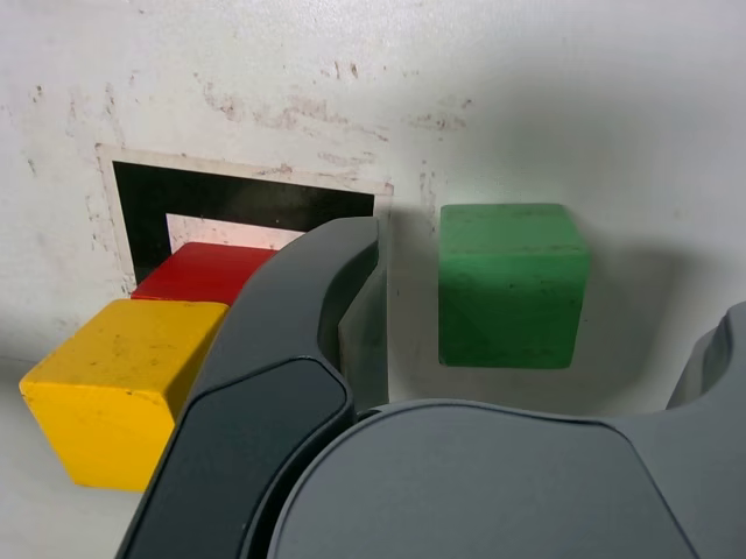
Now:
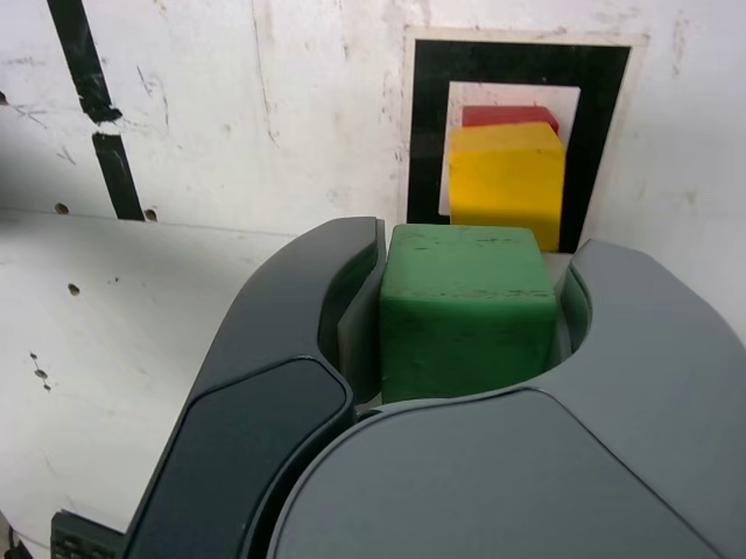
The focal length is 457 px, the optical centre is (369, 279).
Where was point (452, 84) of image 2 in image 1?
[169, 216]
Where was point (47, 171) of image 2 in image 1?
out of view
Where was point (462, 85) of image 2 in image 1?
[181, 219]
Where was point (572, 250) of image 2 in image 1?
hidden
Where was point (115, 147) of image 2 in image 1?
out of view
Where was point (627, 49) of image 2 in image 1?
[371, 197]
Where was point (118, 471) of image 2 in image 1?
out of view
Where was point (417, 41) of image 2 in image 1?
[115, 163]
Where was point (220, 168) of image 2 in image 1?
out of view
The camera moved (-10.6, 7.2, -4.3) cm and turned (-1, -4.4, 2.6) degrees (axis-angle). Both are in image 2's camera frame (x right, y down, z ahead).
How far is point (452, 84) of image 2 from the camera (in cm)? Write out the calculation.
Match in image 1: (169, 216)
Lens distortion: small
With the camera's turn undone = (169, 216) rotated by (1, 4.4, -2.6) degrees = (206, 218)
Parallax in x = 206 - 452 = -246 px
Pixels from centre = 206 - 369 = -163 px
Depth = (focal length × move right - pixels from centre × move ahead) / parallax = (457 × (-10.6) - (-163) × (-4.3)) / (-246) = (-4844.2 - 700.9) / (-246) = -5545.1 / (-246) = 22.5 cm
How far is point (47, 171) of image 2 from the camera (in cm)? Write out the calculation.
Match in image 1: out of view, so can't triangulate
Depth by eye ≈ 28.8 cm
